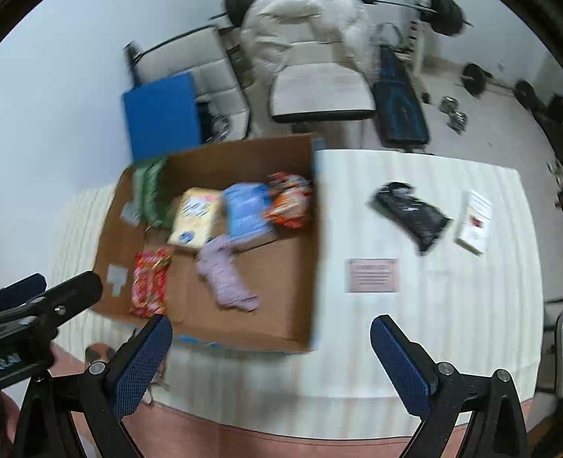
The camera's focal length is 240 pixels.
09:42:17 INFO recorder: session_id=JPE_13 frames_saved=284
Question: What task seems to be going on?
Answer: Packing or unpacking a box

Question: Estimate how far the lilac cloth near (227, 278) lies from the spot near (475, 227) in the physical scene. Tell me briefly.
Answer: That's roughly 16.1 inches.

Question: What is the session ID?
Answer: The session ID is JPE_13.

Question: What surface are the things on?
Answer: A white tabletop

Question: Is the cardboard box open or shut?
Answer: The cardboard box is open.

